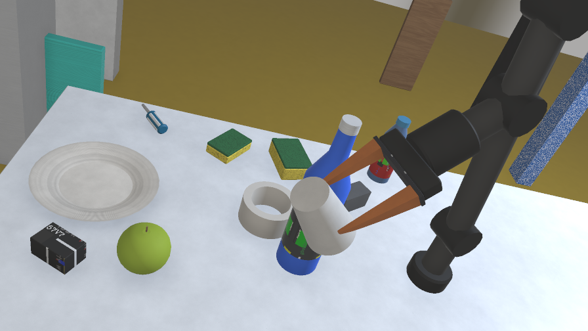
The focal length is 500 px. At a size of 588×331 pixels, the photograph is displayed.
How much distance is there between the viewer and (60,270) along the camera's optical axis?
73.6 cm

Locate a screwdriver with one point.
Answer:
[155,121]

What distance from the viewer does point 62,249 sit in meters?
0.729

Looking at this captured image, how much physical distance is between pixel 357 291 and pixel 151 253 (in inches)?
14.20

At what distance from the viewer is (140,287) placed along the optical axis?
0.755m

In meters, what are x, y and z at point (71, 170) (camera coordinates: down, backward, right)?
(0.009, -0.905, -0.406)

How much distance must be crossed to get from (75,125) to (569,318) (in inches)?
41.37

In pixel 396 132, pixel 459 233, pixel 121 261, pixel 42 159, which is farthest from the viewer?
pixel 42 159

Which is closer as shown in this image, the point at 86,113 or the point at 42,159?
the point at 42,159

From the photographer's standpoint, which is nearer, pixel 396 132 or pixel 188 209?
pixel 396 132

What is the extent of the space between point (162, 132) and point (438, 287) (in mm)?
638

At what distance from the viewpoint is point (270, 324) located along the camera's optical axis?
76.6cm

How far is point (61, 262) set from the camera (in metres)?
0.725

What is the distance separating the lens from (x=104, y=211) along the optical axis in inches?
33.20

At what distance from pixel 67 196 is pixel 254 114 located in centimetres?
196.0

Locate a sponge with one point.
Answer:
[228,146]

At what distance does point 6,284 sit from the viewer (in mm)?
702

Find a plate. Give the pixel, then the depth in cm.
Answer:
[94, 181], 89.8 cm

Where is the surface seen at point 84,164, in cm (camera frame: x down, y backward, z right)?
(-0.2, -92.6, -39.1)

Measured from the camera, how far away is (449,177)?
1.242 m
